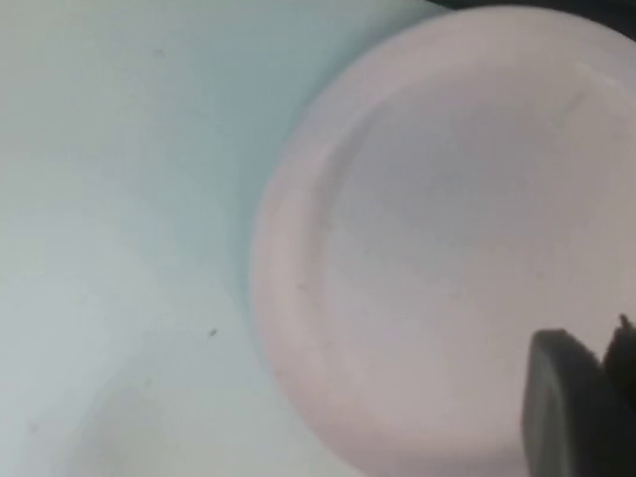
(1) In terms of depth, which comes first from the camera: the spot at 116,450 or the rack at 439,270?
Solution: I'd need a view that shows the rack, and this one doesn't.
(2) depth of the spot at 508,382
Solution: About 27.0 cm.
